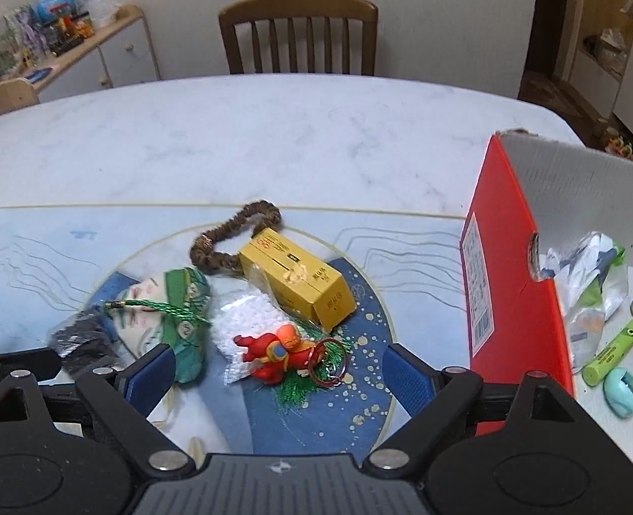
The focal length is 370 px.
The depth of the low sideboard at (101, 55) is 31.4 in.
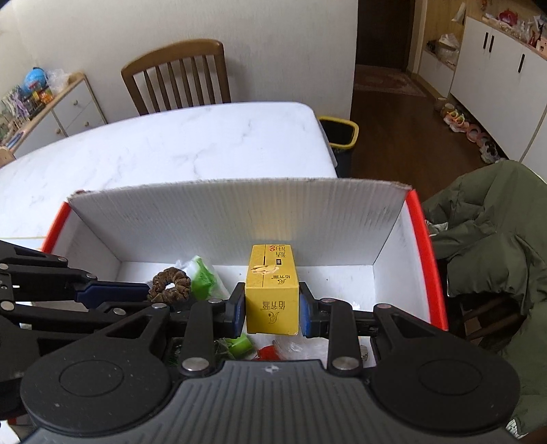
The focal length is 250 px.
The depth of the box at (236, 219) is 7.4 in.
